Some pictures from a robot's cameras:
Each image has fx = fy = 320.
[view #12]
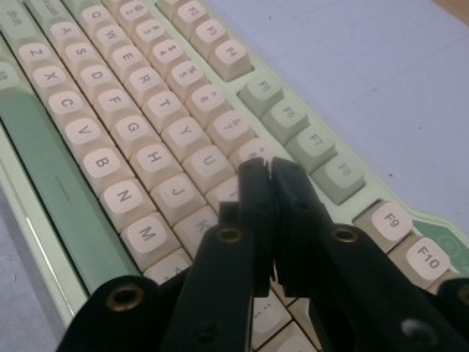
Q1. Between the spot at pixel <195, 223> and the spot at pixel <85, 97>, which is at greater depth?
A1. The spot at pixel <85, 97>.

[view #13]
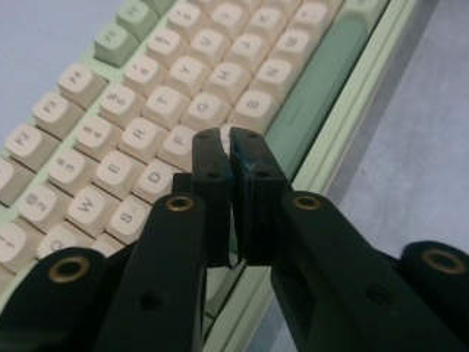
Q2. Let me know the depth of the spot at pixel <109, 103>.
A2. 0.141 m.

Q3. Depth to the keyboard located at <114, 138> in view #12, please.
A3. 0.146 m.

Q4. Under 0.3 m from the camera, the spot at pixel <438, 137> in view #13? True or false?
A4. True.

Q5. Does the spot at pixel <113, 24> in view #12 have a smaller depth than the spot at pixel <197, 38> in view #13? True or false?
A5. False.

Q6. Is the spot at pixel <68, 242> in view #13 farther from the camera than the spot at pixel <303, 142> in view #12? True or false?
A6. False.

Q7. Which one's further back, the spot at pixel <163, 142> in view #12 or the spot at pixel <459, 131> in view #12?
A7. The spot at pixel <459, 131> in view #12.

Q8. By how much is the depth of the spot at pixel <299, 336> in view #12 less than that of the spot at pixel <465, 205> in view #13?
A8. 0.024 m.

